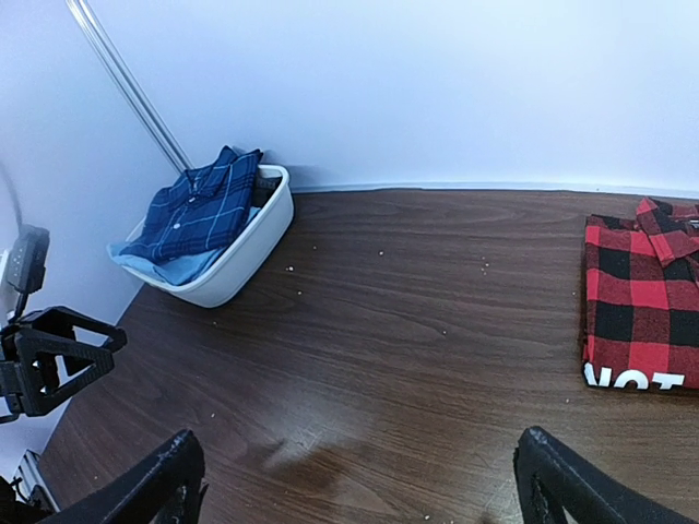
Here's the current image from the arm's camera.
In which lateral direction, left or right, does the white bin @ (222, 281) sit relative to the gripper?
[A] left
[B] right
A
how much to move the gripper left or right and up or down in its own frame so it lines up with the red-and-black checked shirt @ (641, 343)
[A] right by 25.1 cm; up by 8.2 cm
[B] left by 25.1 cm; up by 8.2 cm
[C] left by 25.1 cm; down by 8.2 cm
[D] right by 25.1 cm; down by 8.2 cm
D
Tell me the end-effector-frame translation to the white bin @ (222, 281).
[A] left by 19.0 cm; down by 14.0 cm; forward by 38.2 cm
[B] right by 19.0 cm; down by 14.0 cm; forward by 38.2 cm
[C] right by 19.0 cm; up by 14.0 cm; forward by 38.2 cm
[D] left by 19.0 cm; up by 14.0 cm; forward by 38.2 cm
A
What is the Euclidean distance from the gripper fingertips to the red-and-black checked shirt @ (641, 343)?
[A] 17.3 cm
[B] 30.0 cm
B
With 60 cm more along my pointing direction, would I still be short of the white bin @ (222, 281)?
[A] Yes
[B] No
B
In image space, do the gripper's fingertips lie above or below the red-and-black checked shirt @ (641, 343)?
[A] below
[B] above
A
